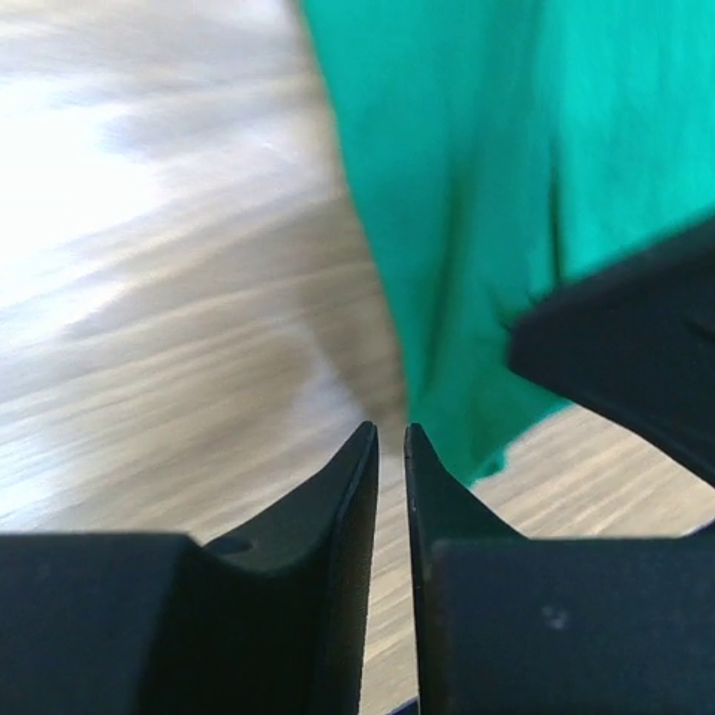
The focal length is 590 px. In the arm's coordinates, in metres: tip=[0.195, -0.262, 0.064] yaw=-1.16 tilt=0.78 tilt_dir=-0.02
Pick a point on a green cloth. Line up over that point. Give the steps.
Green cloth: at (526, 140)
Where the gripper would land: (336, 395)
Error right in the image: about 0.066 m
Error up in the image: about 0.085 m
Image right, in the arm's axes = (cos(yaw), sin(yaw)) = (cos(-1.16), sin(-1.16)) = (0.399, -0.917)
Image up, in the arm's axes = (-sin(yaw), cos(yaw)) = (0.917, 0.399)
Move = error right * image right + error up * image up = 0.066 * (0.399, -0.917) + 0.085 * (0.917, 0.399) = (0.104, -0.027) m
New position = tip + move = (0.195, -0.262) + (0.104, -0.027) = (0.299, -0.289) m
Distance to move = sqrt(0.104^2 + (-0.027)^2) = 0.107 m
Lined up to begin with (within 0.02 m)? 0.107 >= 0.02, so no
